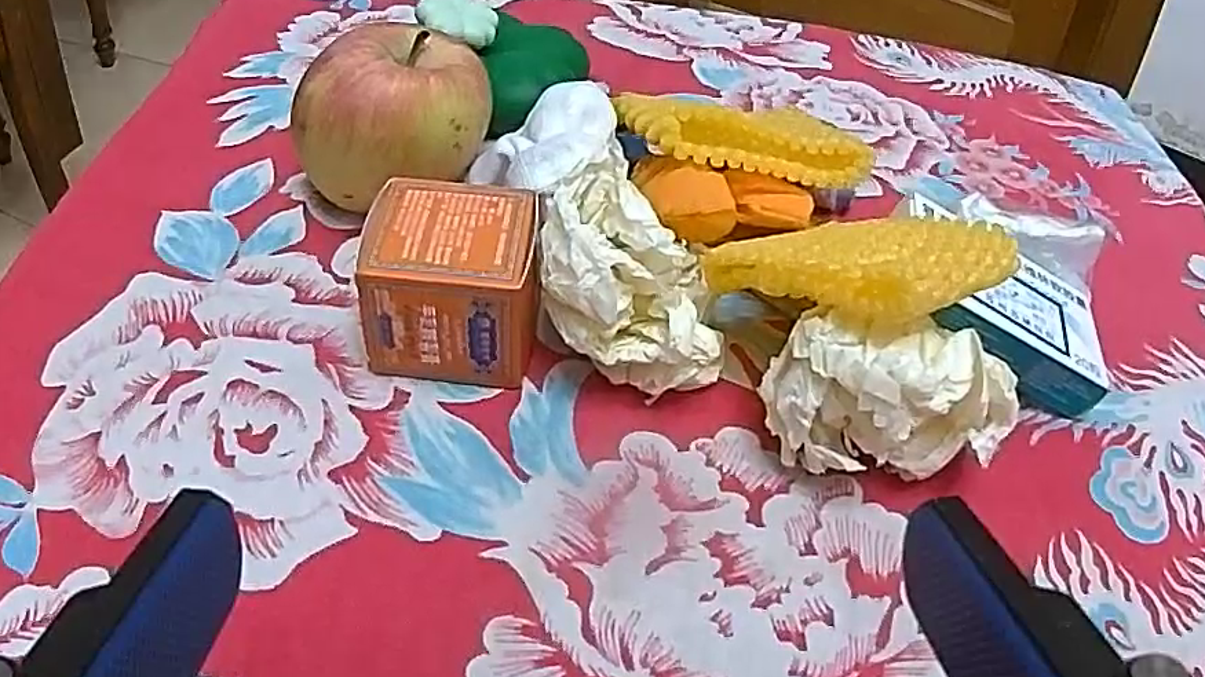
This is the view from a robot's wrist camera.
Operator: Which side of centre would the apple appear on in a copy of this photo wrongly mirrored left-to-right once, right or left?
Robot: Right.
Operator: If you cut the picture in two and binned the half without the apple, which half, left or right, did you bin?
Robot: Right.
